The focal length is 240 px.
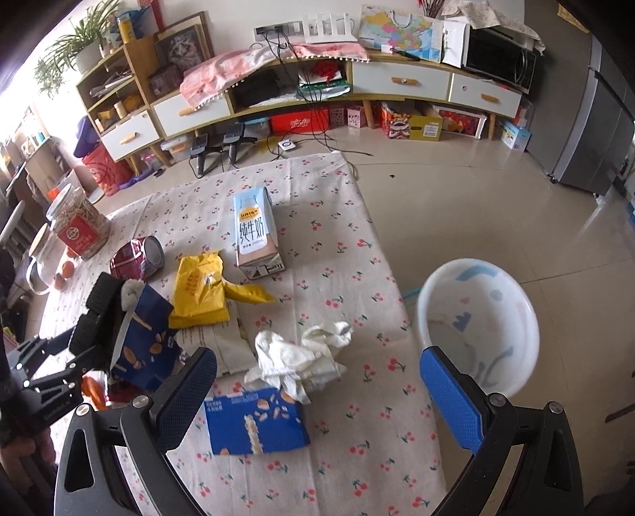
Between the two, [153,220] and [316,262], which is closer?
[316,262]

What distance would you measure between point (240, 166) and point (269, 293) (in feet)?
2.957

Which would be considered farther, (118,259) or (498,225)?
(498,225)

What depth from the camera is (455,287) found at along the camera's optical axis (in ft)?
1.061

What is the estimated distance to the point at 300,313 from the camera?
0.254 meters

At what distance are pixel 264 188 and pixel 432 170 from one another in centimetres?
82.8

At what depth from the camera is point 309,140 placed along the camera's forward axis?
100.3cm

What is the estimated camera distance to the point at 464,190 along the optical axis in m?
0.780

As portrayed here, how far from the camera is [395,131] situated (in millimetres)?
942

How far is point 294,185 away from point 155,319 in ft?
0.883

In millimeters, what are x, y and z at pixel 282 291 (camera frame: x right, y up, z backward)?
(-40, -13, -269)

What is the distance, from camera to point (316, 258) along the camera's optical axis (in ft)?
0.939

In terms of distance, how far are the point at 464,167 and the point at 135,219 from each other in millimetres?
1176

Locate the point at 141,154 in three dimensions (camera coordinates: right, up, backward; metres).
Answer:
(-1.023, 0.721, -0.989)

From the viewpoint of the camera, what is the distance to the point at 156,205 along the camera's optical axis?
0.381 meters

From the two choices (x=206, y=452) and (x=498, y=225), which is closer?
(x=206, y=452)

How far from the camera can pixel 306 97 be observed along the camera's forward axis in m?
0.823
